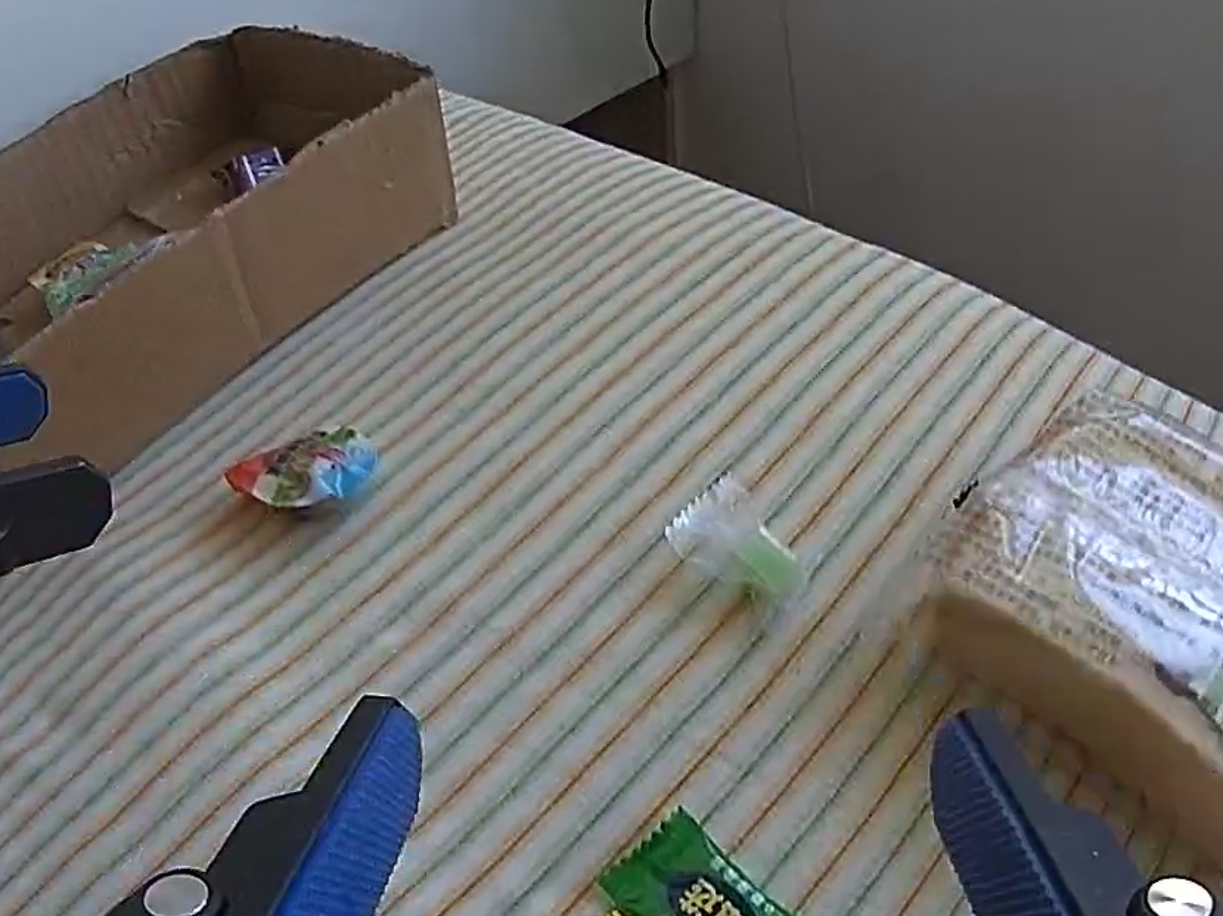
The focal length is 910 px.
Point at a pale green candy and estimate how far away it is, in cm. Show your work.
Pixel: (733, 556)
Edges: (691, 498), (781, 604)
Apparent size = √((781 - 691)² + (604 - 498)²) = 139 px
True size ≈ 3.5 cm
Distance from the camera = focal length · true size / apparent size = 910 · 3.5 / 139 = 22.9 cm
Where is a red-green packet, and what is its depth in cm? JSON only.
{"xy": [298, 469], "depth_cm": 23.5}
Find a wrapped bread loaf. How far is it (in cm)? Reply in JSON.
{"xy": [1151, 611], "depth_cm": 17.5}
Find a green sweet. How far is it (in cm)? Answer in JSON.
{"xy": [717, 912], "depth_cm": 17.2}
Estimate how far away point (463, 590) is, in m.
0.23
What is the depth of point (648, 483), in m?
0.25
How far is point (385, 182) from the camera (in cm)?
29.8
